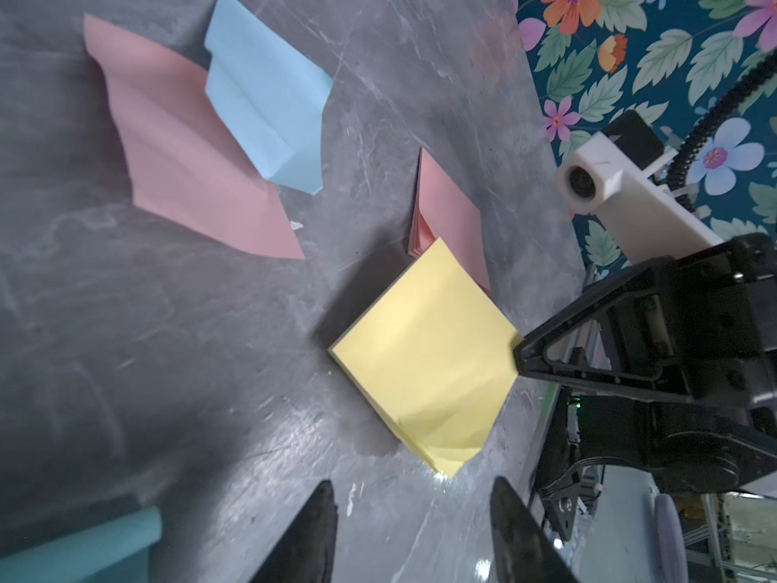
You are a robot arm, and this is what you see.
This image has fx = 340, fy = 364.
Operator: As the gripper's camera sees it, which way, up or down, to aim at the pink page located at (196, 179)?
Robot: up
Operator: How far ahead of the fingertips, along the approach axis, is the pink page located at (196, 179)?
Robot: about 47 mm
Operator: How far should you strafe to line up with the pink page located at (196, 179)?
Robot: 69 mm to the left
